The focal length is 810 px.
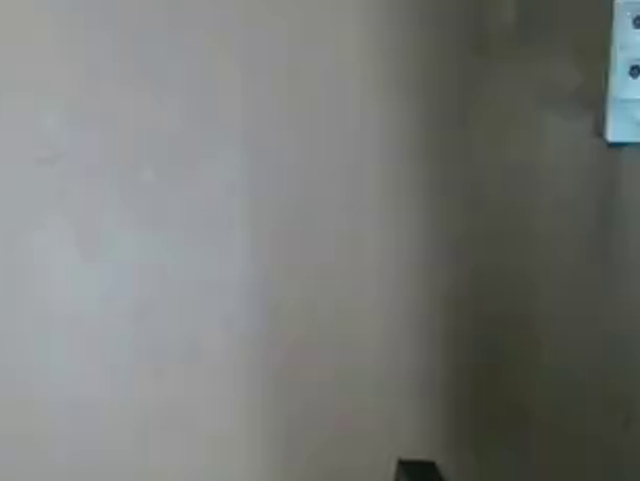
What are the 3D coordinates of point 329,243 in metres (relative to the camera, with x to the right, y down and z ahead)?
(0.005, 0.002, 0.616)

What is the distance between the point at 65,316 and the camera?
0.61m

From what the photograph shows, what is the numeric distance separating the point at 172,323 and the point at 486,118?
0.28m

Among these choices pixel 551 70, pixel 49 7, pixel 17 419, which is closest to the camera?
pixel 49 7

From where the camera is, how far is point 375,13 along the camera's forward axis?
0.57 metres

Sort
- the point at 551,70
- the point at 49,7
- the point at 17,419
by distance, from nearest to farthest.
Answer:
the point at 49,7 < the point at 551,70 < the point at 17,419

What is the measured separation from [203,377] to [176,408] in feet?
0.12

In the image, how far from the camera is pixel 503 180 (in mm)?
613

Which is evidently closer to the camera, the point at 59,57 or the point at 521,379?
the point at 59,57

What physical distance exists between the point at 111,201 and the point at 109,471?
22.6 centimetres

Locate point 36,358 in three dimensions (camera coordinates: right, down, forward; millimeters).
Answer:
(-225, 94, 623)

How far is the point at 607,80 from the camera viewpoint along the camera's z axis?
1.965ft

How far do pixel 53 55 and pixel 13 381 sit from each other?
0.856ft

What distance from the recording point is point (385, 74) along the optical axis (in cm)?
58.6

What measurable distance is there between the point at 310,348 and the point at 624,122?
27.8cm

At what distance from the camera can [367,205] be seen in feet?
2.00

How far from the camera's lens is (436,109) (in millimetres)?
596

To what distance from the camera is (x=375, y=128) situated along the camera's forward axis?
1.955ft

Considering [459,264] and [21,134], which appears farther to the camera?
[459,264]

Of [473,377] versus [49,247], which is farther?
[473,377]

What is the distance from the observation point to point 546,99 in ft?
1.97

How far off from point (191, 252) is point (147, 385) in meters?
0.12

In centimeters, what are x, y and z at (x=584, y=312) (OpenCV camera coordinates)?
(19.5, 5.3, 64.4)
